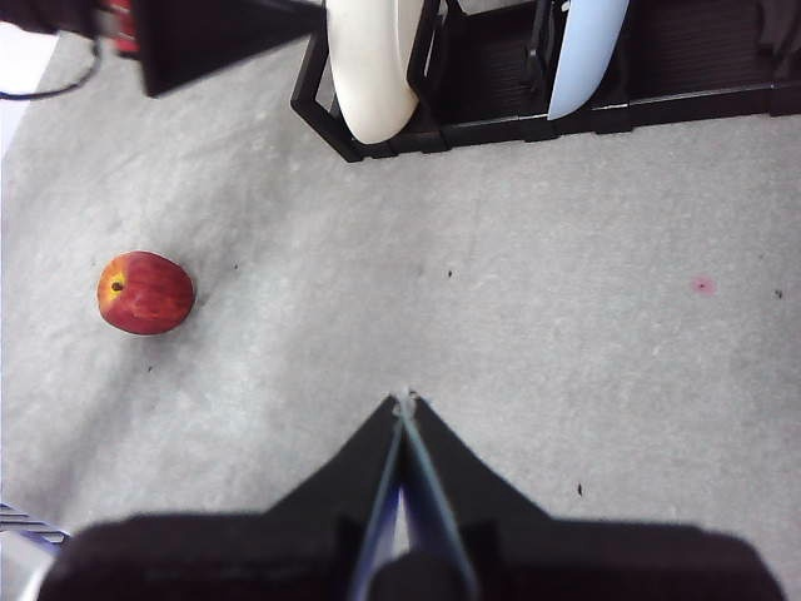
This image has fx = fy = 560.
The gap between the jaw tips and the apple @ (145, 293) is about 40 centimeters.
